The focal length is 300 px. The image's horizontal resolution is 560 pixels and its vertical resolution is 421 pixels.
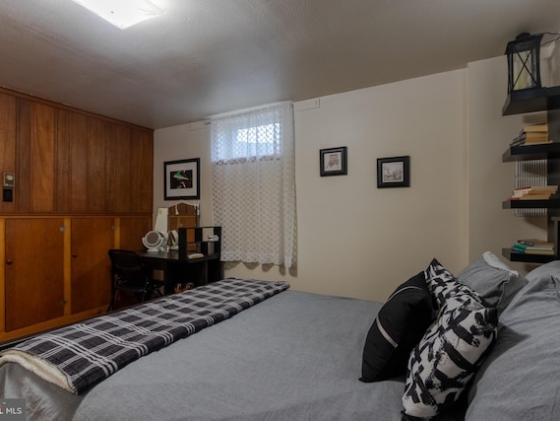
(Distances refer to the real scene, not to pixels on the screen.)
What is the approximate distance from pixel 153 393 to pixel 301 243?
2.25 m

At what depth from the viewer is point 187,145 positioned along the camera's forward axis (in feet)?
12.7

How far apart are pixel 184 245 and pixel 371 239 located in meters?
1.84

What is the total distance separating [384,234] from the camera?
277 cm

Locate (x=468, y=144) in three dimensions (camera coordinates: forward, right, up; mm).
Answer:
(2369, 1447, 505)

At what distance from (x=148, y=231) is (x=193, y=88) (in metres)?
2.17

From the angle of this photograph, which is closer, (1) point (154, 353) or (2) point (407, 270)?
(1) point (154, 353)

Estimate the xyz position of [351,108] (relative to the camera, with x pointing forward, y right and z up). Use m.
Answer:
(2.89, 0.68, 0.96)

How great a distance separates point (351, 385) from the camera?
3.36ft

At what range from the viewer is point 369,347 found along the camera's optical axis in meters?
1.11

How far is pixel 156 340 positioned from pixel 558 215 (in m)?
2.45

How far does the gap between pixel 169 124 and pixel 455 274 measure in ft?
11.8

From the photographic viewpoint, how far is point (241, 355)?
125cm

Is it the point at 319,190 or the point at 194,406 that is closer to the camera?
the point at 194,406

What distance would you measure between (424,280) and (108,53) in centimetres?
251

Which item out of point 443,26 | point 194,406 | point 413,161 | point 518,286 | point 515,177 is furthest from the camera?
point 413,161

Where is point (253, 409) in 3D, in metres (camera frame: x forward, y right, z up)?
(0.92, -0.08, -0.60)

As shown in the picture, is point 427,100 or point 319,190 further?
point 319,190

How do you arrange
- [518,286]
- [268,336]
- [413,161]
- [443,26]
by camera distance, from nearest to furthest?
1. [518,286]
2. [268,336]
3. [443,26]
4. [413,161]

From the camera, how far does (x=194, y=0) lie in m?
1.63

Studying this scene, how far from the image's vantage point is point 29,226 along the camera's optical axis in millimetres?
2880

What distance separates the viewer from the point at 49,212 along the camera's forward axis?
9.97 feet

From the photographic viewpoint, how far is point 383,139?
277cm
